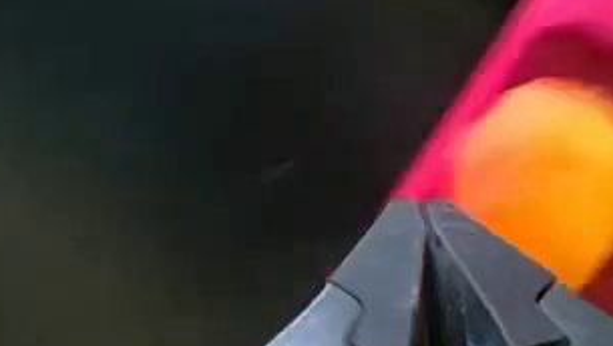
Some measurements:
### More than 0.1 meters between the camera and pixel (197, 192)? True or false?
True.

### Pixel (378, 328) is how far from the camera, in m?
Depth: 0.065 meters.

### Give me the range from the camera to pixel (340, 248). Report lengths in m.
Approximately 0.230 meters.

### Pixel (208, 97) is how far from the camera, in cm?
24.1 centimeters or so.

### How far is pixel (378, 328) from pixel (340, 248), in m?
The distance is about 0.165 meters.

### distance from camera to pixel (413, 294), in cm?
Roughly 7.2 centimeters from the viewpoint.

